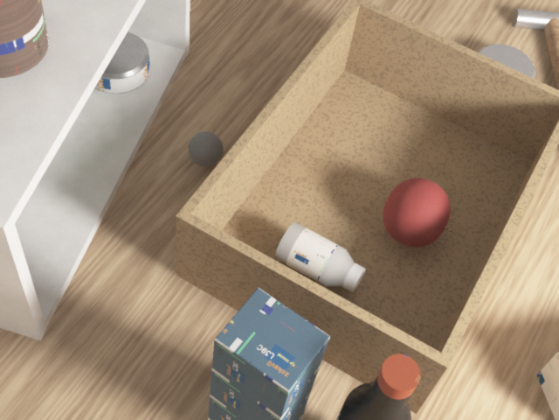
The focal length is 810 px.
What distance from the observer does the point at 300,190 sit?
3.254ft

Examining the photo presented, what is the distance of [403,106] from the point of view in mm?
1087

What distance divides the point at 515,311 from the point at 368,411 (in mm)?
335

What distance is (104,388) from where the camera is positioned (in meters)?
0.831

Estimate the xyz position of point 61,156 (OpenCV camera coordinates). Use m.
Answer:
(-0.259, -0.064, 0.970)

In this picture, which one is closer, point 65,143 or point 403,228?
point 403,228

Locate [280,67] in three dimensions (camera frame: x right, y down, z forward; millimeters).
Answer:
(2, -193, 1108)

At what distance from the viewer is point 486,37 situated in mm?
1183

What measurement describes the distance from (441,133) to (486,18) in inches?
9.78

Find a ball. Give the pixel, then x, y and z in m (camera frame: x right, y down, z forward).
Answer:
(205, 149), at (-0.088, -0.072, 0.968)

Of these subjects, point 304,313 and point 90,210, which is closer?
point 304,313

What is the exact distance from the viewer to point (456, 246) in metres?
0.969

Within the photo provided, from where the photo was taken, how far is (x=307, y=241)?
89.6 centimetres

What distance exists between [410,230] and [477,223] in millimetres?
125

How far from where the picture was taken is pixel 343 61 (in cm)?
108.6

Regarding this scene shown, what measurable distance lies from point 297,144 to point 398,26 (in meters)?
0.192

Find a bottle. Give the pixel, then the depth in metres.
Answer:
(319, 258), 0.889 metres

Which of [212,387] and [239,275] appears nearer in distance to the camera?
[212,387]

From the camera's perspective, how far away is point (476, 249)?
0.969 m
